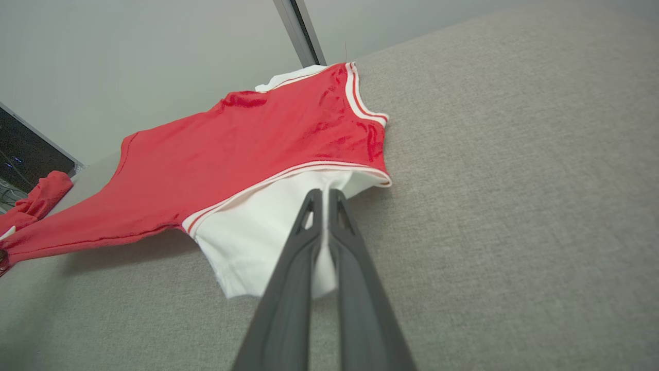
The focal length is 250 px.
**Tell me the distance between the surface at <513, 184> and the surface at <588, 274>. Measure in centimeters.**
roughly 6.4 centimetres

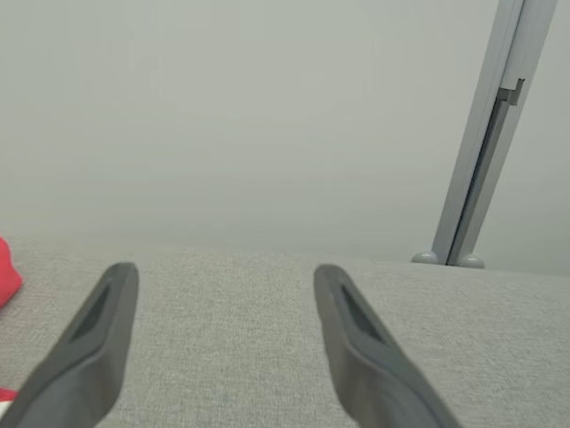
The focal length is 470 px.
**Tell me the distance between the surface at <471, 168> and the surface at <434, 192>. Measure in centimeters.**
roughly 6.0 centimetres

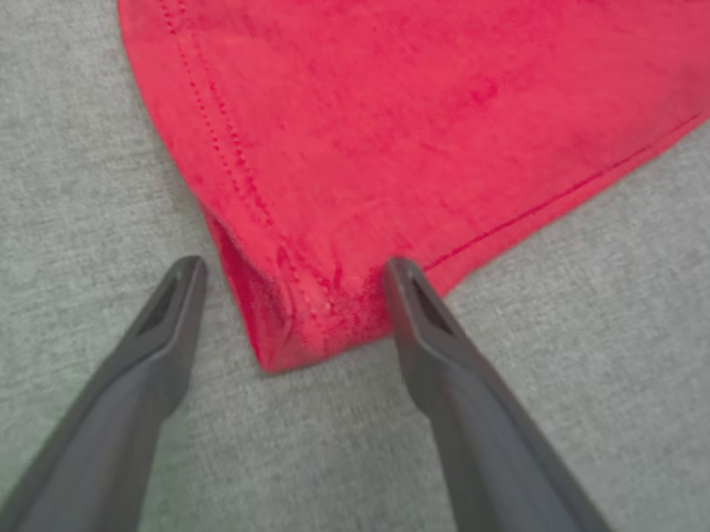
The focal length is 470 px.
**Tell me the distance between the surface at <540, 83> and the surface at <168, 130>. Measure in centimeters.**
roughly 10.5 centimetres

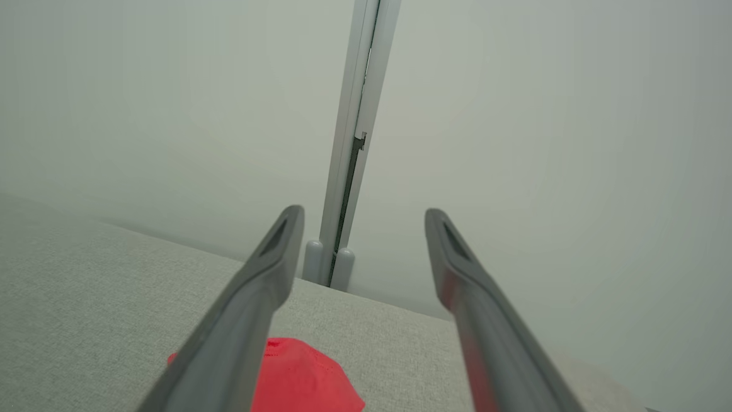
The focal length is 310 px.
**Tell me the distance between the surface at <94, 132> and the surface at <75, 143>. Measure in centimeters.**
roughly 7.5 centimetres

